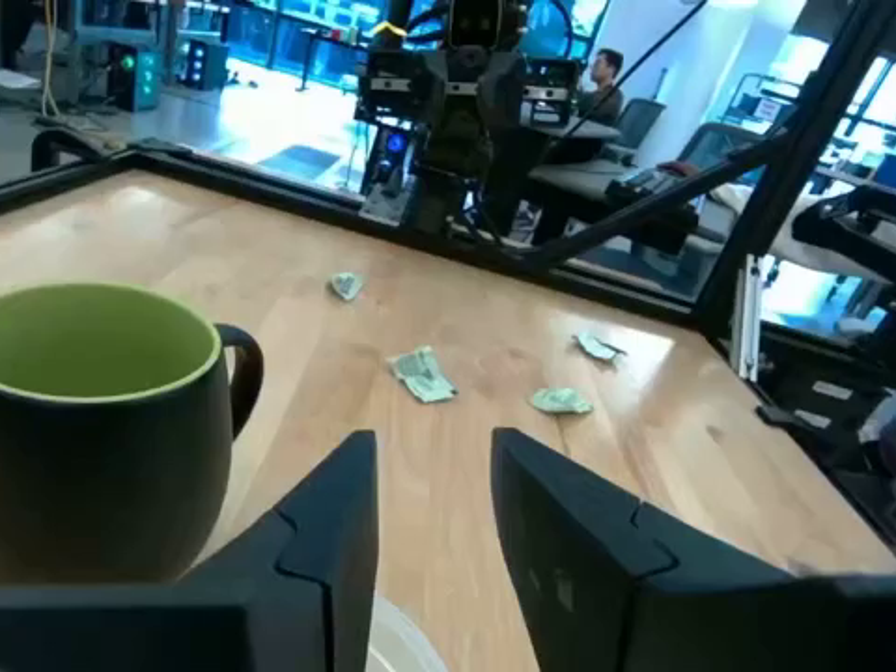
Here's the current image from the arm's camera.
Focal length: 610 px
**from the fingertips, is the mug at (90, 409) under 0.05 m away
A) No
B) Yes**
A

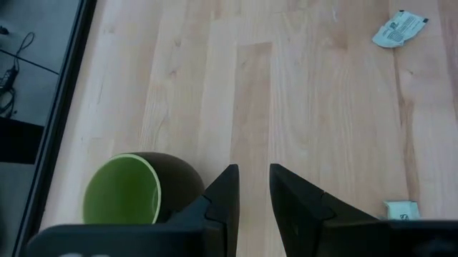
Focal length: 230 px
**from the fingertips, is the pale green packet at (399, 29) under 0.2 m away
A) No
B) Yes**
A

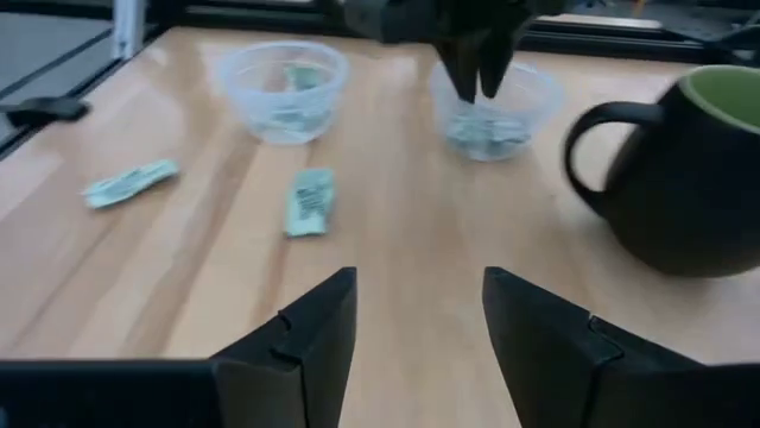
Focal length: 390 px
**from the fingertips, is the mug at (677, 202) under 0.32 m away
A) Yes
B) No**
A

